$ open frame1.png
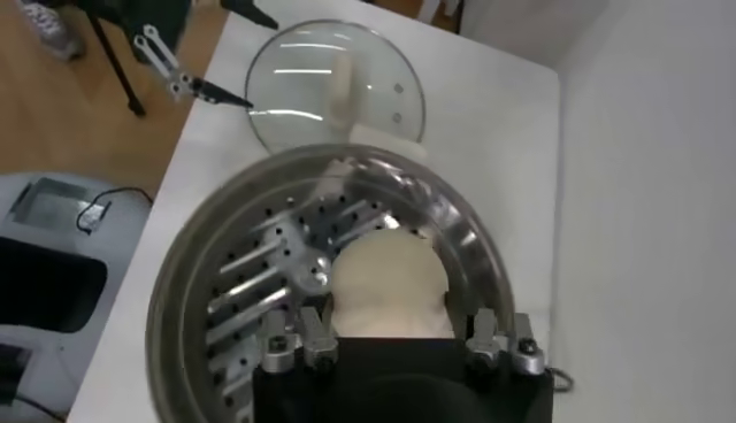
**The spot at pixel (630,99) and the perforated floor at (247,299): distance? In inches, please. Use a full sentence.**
The Euclidean distance from the spot at pixel (630,99) to the perforated floor at (247,299) measures 22.5 inches.

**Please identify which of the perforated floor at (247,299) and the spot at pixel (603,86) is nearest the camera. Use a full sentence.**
Of the perforated floor at (247,299) and the spot at pixel (603,86), nearest the camera position is the perforated floor at (247,299).

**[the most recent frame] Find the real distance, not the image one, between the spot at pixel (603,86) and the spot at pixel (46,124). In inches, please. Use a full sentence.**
The distance separating the spot at pixel (603,86) and the spot at pixel (46,124) is roughly 62.8 inches.

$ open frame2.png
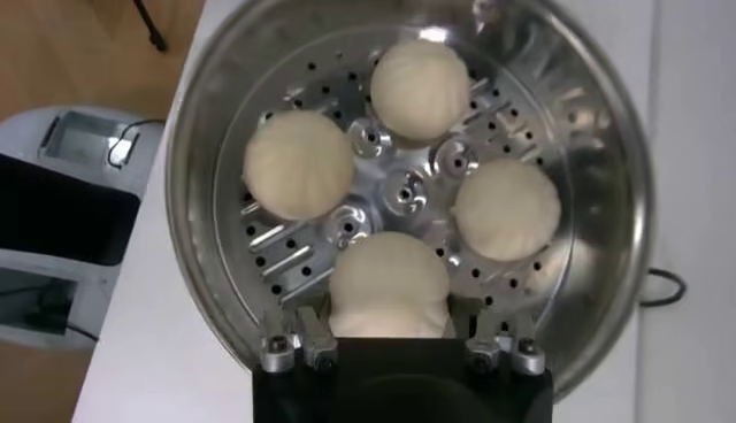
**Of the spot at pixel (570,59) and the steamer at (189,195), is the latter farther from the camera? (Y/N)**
N

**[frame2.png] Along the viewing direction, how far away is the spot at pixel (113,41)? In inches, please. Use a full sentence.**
The z-distance from the camera to the spot at pixel (113,41) is 48.4 inches.

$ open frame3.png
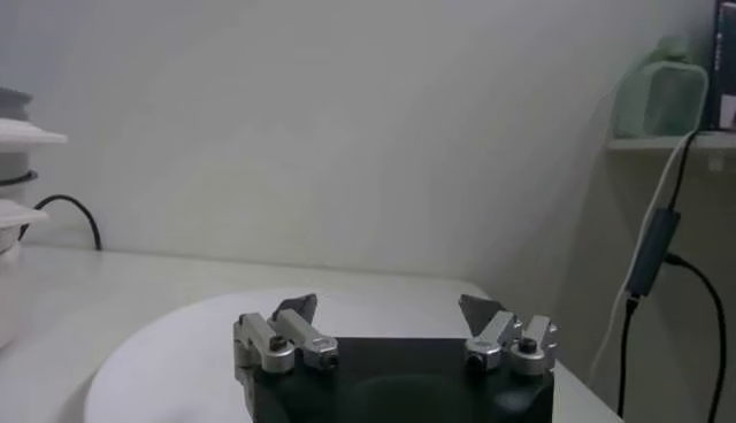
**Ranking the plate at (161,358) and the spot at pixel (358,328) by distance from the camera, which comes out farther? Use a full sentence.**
Ranking the plate at (161,358) and the spot at pixel (358,328) by depth, the farther comes out as the spot at pixel (358,328).

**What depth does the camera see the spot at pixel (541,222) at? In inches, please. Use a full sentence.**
The distance from the camera to the spot at pixel (541,222) is 27.7 inches.

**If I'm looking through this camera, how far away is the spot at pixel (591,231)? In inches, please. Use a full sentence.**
The range from the camera to the spot at pixel (591,231) is 28.5 inches.

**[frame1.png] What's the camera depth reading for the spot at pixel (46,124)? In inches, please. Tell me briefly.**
The spot at pixel (46,124) sits 49.0 inches from the camera.

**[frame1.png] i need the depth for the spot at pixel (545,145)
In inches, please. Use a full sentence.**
The distance from the camera to the spot at pixel (545,145) is 25.4 inches.

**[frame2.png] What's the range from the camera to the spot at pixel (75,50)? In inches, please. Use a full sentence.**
The camera sees the spot at pixel (75,50) at a depth of 47.8 inches.

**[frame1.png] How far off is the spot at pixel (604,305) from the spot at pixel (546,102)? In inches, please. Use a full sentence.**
The spot at pixel (546,102) and the spot at pixel (604,305) are 14.4 inches apart.

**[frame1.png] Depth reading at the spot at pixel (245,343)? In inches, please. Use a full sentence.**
The scene depth at the spot at pixel (245,343) is 13.7 inches.

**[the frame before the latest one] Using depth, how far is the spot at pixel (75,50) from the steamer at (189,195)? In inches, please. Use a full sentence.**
The real-world distance between the spot at pixel (75,50) and the steamer at (189,195) is approximately 55.7 inches.

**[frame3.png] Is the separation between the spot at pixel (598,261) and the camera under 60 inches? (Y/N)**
Y

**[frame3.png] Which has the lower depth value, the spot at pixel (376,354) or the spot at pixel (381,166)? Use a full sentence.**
For the spot at pixel (376,354) versus the spot at pixel (381,166), closer to the camera is the spot at pixel (376,354).

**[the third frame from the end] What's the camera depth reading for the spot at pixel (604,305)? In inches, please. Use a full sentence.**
The distance from the camera to the spot at pixel (604,305) is 19.2 inches.

